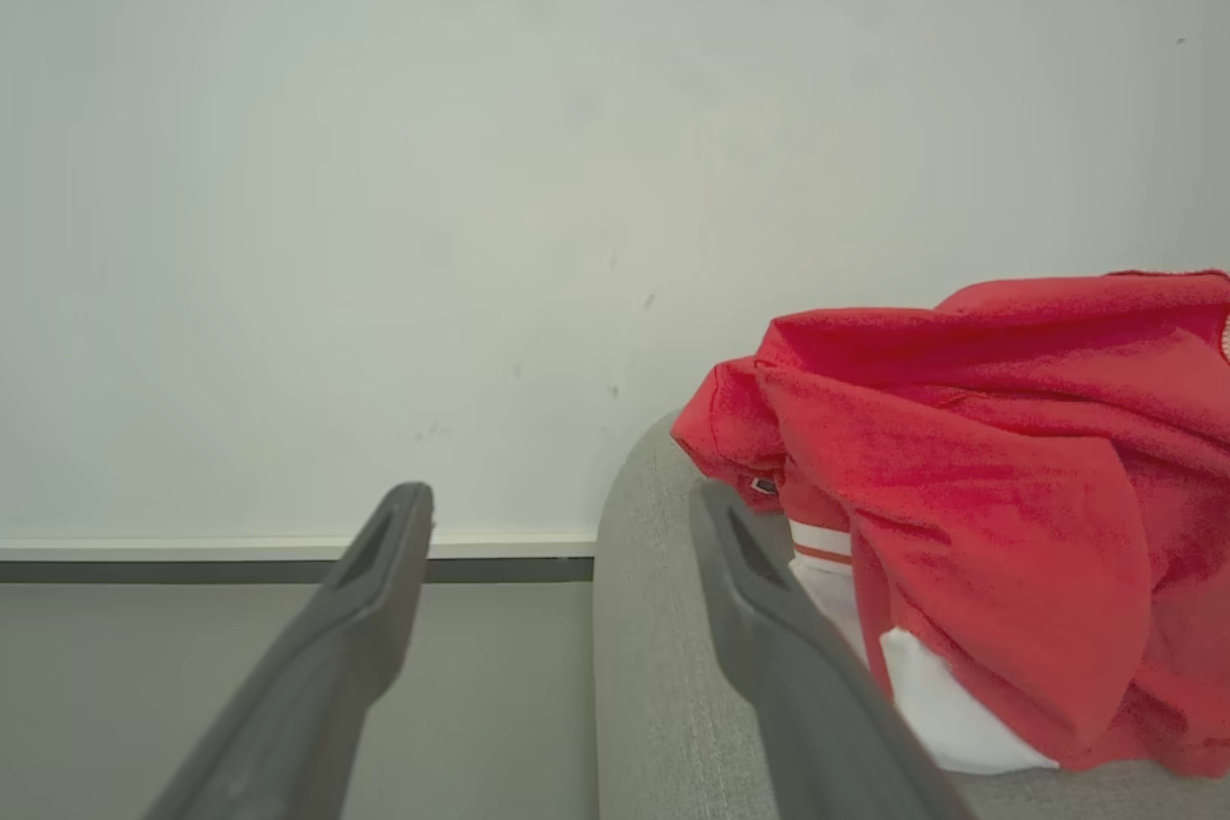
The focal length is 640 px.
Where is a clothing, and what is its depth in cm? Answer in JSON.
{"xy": [1064, 526], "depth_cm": 18.7}
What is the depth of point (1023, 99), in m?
0.44
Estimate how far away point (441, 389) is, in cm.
59.2
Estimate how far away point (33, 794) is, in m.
0.56
